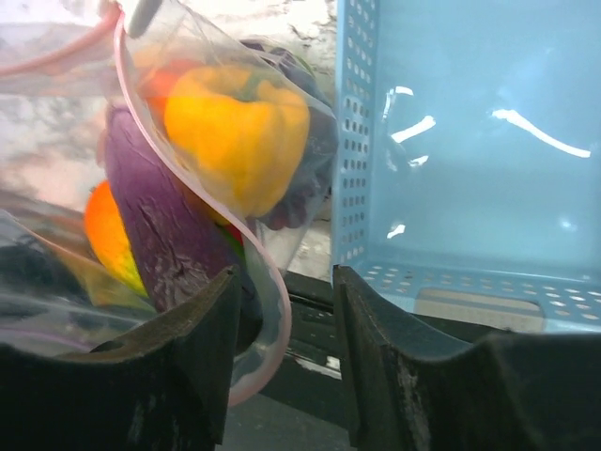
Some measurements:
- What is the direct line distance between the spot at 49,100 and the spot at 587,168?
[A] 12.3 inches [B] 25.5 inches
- [B]
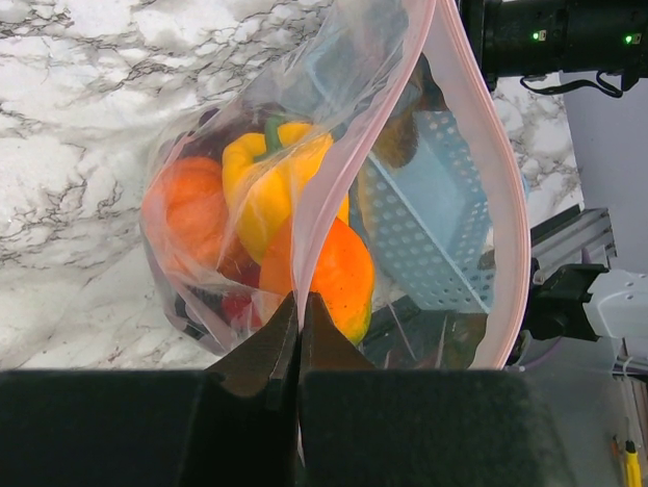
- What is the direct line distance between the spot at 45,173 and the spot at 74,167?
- 0.8 inches.
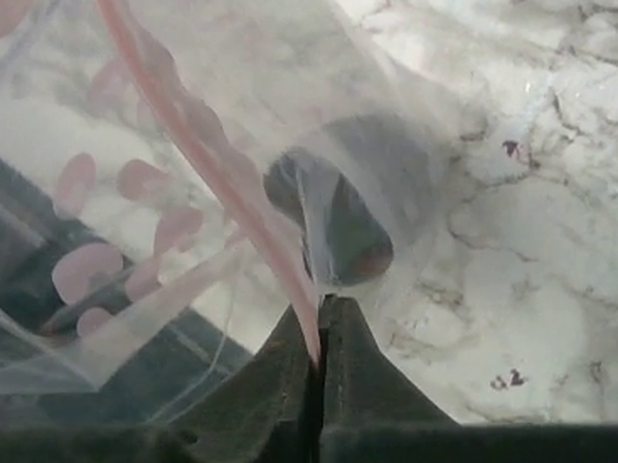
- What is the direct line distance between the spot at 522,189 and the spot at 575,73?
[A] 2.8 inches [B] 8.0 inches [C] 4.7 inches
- [A]
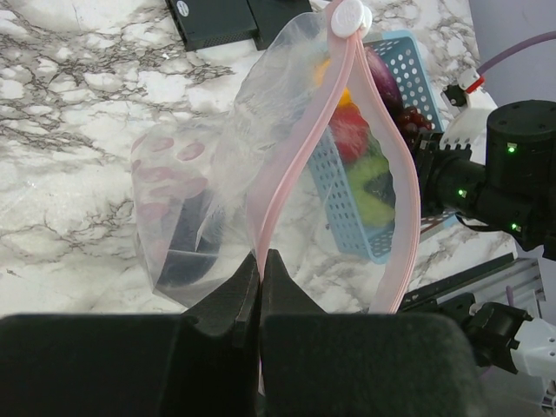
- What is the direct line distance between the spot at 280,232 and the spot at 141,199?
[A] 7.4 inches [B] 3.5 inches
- [A]
